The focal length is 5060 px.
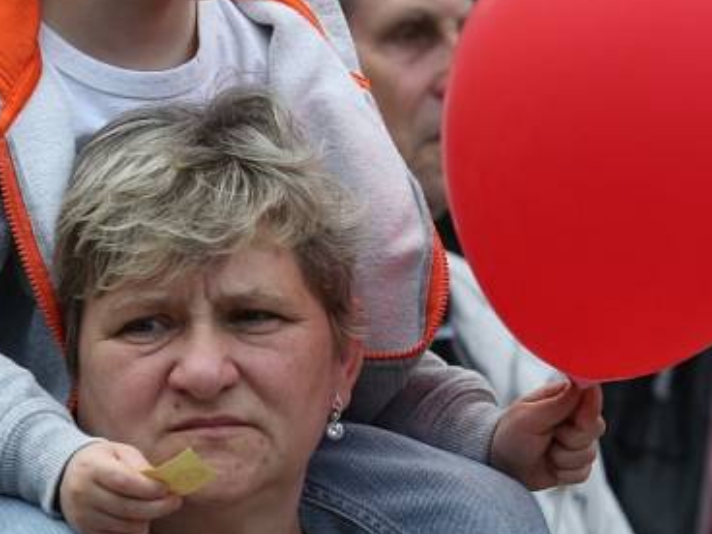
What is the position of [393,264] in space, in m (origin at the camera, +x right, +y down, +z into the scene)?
(0.04, 0.00, 5.53)

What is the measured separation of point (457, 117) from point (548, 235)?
0.18m

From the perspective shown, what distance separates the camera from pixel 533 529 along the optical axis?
5673 millimetres

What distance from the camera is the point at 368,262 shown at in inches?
217

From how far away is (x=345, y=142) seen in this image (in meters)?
5.57

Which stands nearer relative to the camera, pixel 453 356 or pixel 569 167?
pixel 569 167

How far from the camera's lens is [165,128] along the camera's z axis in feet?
17.3

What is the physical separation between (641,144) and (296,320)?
0.44m

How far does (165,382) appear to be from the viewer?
5.11m

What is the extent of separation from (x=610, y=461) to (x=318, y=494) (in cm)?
257

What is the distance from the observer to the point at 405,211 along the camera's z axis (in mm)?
5559

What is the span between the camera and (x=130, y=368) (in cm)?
510

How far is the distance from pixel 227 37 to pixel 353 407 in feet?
1.59

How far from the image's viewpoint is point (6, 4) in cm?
515

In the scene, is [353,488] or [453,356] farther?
[453,356]

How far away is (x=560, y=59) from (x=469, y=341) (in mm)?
1985

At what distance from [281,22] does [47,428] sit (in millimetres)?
963

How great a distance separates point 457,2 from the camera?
25.1 feet

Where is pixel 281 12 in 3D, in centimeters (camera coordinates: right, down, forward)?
(-8, -29, 569)

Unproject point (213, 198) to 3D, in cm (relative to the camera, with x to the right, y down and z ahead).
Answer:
(-15, -7, 520)

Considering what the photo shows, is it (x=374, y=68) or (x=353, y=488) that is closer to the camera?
(x=353, y=488)
